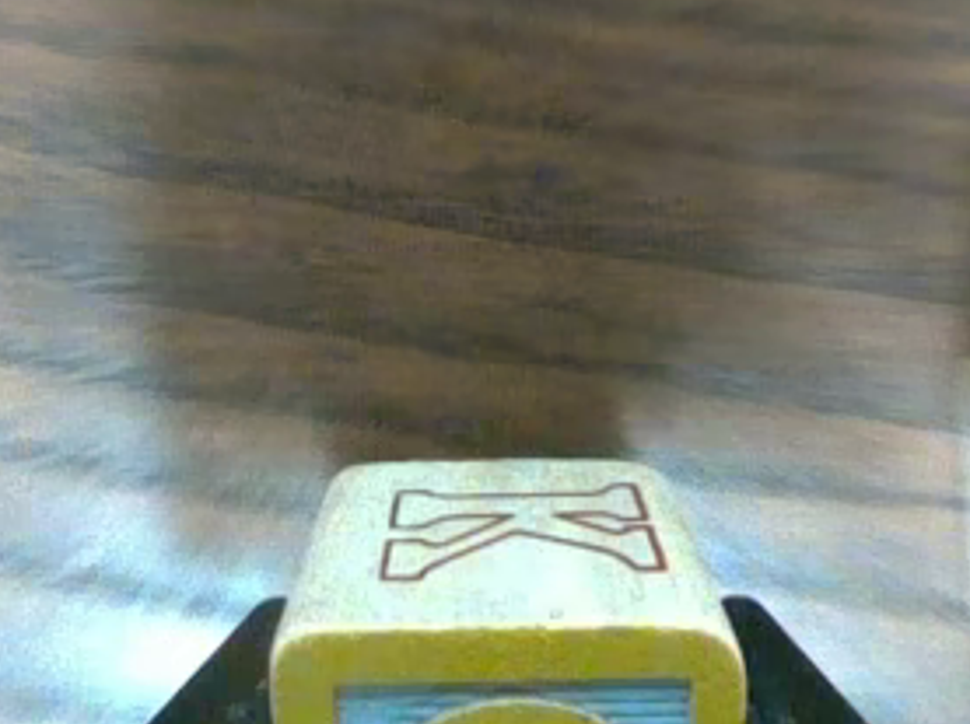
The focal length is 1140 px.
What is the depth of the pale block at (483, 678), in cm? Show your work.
Real size ~ 2.9 cm
Edges: (271, 678), (744, 678)
Size in the image = 744 - 271 = 473 px
Depth = focal length * real size / size in the image = 1140 * 2.9 / 473 = 7.0 cm
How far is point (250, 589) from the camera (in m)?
0.12
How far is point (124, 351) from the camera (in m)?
0.12
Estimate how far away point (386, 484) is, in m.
0.10
